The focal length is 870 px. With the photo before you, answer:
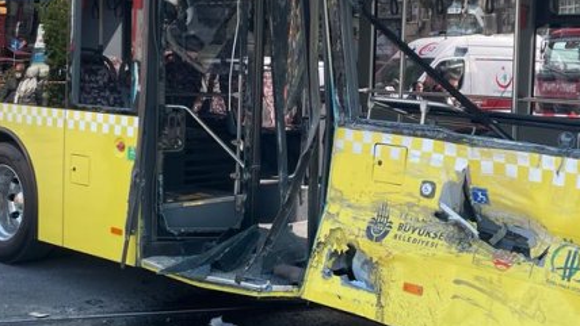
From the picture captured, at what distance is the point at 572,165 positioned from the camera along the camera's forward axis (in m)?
3.77

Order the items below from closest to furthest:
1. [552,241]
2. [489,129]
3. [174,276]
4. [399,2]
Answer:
[552,241] → [489,129] → [174,276] → [399,2]

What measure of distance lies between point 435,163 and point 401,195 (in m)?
0.28

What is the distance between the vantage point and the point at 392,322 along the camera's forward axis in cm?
456

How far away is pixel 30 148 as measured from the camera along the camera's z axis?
6845mm

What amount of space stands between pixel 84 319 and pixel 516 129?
3194 millimetres

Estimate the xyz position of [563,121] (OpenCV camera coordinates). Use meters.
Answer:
(1.68, -0.26, 5.33)

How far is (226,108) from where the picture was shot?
621 centimetres

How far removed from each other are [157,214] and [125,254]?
347mm

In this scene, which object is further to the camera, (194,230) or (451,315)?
(194,230)

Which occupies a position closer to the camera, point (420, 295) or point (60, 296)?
point (420, 295)

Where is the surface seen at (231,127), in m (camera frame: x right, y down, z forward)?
(-0.42, -0.25, 6.27)

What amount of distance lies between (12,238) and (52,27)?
5.87 feet

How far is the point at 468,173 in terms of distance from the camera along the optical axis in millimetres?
4161

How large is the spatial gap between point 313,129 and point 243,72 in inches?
48.7

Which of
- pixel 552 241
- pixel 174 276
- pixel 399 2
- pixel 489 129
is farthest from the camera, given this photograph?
pixel 399 2

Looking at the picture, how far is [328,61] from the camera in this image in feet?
15.9

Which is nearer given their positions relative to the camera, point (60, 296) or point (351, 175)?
point (351, 175)

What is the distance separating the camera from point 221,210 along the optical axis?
6.24 metres

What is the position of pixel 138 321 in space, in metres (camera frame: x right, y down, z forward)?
(-1.00, 1.05, 5.89)

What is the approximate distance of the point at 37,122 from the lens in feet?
22.2

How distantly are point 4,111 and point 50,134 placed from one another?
0.66 m

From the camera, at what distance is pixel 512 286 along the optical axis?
158 inches
